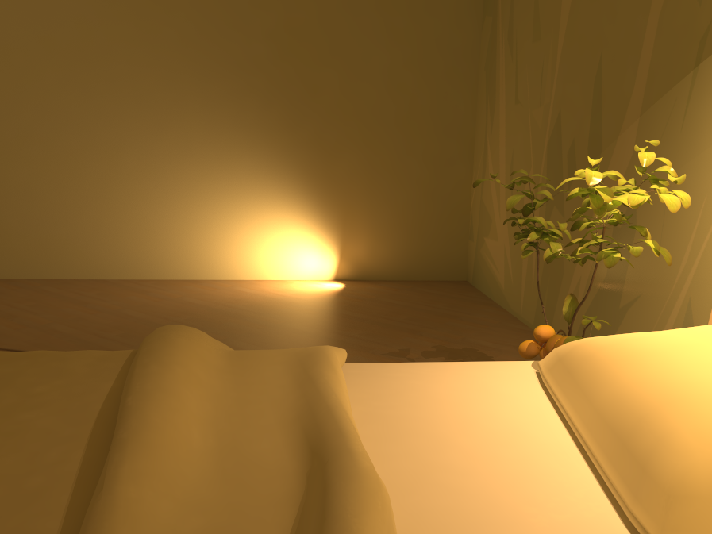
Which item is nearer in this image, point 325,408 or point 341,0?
point 325,408

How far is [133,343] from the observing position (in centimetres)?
310

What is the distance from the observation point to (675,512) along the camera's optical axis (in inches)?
37.7

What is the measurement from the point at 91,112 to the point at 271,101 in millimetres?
1066

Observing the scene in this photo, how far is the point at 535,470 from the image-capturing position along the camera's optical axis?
1.19 m

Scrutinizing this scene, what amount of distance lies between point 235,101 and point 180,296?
123 cm

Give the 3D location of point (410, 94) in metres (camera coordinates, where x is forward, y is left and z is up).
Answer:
(4.41, -0.34, 1.08)

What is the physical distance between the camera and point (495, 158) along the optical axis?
411cm

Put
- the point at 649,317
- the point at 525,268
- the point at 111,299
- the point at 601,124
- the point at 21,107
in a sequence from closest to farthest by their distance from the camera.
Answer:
1. the point at 649,317
2. the point at 601,124
3. the point at 525,268
4. the point at 111,299
5. the point at 21,107

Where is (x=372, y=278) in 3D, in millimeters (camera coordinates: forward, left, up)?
(4603, -109, -73)

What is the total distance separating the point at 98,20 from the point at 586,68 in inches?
109

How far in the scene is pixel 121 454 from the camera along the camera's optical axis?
979mm

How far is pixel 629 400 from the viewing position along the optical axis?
122cm

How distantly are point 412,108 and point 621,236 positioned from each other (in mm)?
2085

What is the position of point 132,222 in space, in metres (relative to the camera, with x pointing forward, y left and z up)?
(4.34, 1.38, 0.27)

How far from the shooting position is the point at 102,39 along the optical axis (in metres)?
4.12

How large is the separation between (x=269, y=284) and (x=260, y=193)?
0.57m

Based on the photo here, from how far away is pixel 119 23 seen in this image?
412cm

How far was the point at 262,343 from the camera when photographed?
125 inches

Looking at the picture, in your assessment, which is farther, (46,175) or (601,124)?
(46,175)

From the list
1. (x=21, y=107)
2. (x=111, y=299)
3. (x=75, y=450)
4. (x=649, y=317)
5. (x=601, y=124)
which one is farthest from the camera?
(x=21, y=107)

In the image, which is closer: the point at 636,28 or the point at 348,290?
the point at 636,28

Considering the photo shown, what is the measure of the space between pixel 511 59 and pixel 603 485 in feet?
10.3
